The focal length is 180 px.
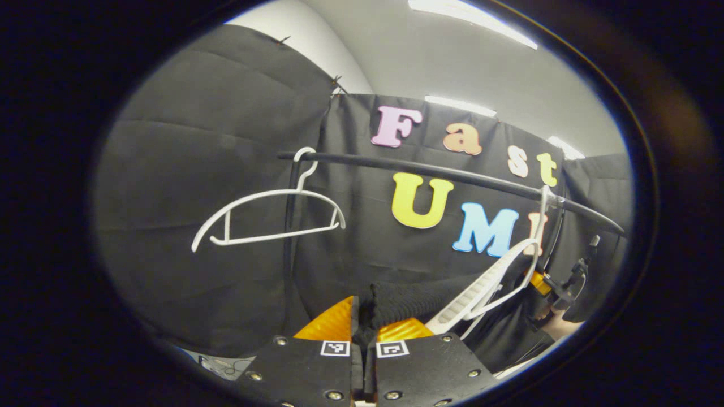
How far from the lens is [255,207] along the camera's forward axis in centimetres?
78.8

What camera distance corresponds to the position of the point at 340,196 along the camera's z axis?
1.02 meters

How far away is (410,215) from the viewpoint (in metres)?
0.92

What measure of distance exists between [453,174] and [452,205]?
2.339 feet

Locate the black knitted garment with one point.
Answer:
[413, 297]

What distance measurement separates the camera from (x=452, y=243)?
2.848ft

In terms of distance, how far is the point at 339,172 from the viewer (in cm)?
104.0

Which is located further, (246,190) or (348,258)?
(348,258)

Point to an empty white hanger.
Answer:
(266, 212)

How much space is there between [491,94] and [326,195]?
2.55 metres

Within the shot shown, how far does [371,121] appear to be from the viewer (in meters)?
1.04

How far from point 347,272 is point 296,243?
0.39 meters

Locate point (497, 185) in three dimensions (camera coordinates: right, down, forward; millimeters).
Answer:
(206, -35, 216)

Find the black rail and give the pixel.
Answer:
[430,169]

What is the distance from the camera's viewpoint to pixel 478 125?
0.90 metres

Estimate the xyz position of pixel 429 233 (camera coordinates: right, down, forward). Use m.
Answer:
(0.358, 0.162, 0.899)

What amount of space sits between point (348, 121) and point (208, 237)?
1088 mm

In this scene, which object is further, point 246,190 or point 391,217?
point 391,217

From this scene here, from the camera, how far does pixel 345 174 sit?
103.1 cm
